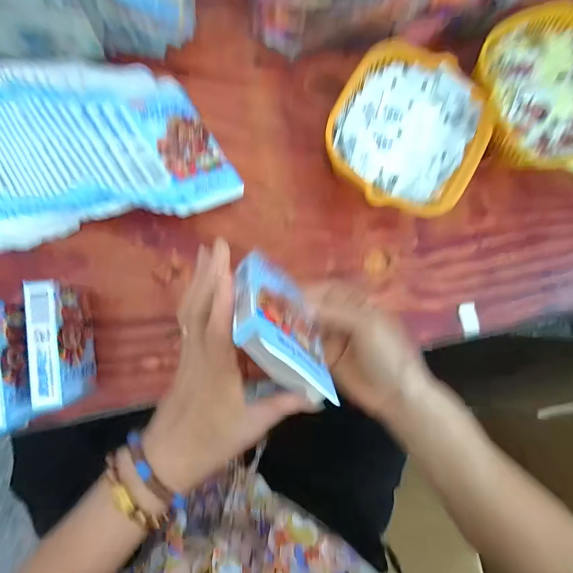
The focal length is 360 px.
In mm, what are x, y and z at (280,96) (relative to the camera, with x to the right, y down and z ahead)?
(-6, -196, 371)

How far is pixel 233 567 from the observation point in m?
0.248

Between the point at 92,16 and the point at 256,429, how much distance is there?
35.4 cm

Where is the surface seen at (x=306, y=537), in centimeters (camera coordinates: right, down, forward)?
(1.5, 18.6, 26.8)

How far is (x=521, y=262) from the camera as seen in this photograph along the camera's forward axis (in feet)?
1.292

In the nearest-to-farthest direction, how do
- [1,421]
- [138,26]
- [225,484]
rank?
[1,421]
[138,26]
[225,484]

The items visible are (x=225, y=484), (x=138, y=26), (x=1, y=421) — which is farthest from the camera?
(x=225, y=484)

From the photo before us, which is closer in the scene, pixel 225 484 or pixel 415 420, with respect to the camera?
pixel 415 420

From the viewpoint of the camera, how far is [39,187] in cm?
30.1

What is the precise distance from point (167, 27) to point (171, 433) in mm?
335

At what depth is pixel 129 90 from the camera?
32.5 centimetres

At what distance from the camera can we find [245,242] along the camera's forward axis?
0.357m

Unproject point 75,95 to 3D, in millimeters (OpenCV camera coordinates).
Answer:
(-179, -161, 306)

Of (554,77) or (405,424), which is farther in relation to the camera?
(554,77)

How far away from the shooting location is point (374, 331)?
0.275 m

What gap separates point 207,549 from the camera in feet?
0.845

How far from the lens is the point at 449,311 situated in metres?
0.378

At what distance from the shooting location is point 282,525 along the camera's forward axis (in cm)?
26.7

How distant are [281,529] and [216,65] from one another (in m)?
0.422

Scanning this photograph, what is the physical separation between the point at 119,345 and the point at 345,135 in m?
0.287

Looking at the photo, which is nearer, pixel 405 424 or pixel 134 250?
pixel 405 424

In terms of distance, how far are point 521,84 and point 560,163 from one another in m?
0.086

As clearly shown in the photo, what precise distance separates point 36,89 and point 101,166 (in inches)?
3.29
